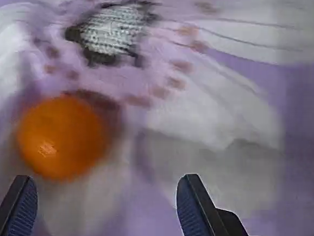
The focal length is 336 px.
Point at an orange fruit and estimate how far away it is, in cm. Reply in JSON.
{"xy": [60, 137], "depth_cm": 15.9}
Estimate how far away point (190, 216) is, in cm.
10.1
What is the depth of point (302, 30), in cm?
13.0
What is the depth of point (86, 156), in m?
0.16
